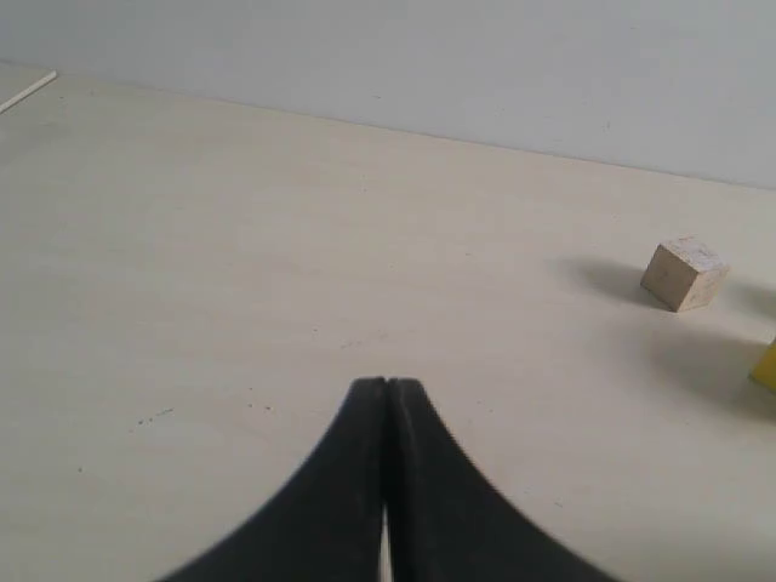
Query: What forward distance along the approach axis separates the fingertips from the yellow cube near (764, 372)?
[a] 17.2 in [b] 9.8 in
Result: [b]
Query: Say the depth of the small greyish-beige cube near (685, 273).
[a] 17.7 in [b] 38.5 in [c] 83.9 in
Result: [a]
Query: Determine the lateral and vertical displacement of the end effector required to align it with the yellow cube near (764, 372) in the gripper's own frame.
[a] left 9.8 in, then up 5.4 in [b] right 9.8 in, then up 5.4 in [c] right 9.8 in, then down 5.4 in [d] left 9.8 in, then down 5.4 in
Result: [c]
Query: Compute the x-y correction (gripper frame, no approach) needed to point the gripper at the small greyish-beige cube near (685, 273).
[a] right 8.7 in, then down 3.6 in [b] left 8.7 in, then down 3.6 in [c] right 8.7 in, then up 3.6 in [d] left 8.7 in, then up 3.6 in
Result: [a]
